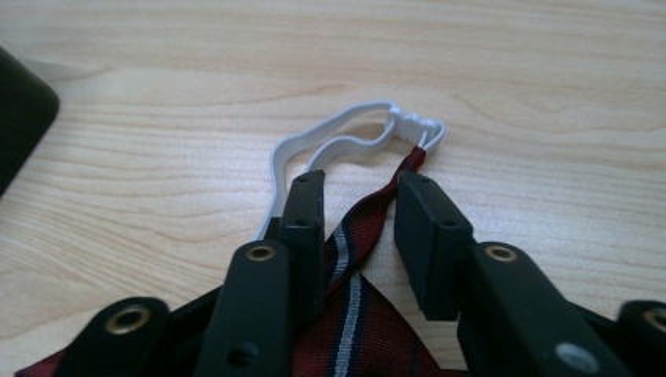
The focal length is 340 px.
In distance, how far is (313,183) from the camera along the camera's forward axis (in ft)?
0.308

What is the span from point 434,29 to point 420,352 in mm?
131

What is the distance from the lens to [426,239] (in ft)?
0.247

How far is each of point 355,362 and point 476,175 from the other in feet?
0.243

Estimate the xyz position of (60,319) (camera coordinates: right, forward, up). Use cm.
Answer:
(-9.4, 11.7, -4.5)

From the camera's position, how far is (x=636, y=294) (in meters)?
0.100

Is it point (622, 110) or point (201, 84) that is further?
point (201, 84)

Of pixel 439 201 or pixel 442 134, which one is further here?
pixel 442 134

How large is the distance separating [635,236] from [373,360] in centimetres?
9.2

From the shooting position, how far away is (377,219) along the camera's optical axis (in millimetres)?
98

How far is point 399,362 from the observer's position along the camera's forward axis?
0.089 meters

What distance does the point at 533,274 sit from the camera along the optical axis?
0.203ft

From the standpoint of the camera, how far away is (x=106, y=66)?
0.163 metres

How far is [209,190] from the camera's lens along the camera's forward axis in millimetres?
130

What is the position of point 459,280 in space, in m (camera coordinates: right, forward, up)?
(0.027, 0.071, -0.019)

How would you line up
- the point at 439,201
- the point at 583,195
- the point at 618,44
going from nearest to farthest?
the point at 439,201 < the point at 583,195 < the point at 618,44

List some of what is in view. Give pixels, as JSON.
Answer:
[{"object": "tie", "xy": [354, 313]}]

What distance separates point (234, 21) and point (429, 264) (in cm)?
15.1
